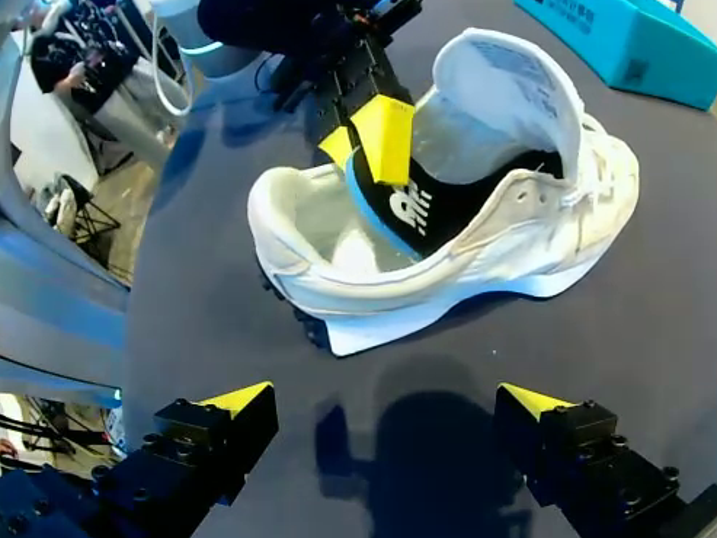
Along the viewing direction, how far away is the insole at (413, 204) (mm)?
Approx. 142mm.
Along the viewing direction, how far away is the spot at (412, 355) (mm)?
Approx. 197mm.
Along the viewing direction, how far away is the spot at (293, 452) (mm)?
Approx. 186mm.
